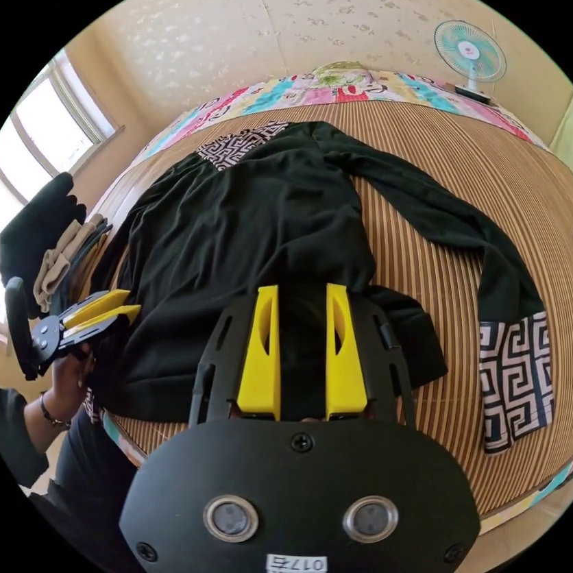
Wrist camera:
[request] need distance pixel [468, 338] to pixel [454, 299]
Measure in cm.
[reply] around 4.1 cm
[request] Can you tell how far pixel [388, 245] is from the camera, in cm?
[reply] around 18.6 cm
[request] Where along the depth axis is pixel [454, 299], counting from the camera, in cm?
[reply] around 14.2 cm
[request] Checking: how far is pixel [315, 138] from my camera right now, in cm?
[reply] around 31.4 cm
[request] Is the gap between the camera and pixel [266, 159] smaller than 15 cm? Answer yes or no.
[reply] no
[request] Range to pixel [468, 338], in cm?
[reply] around 12.2 cm
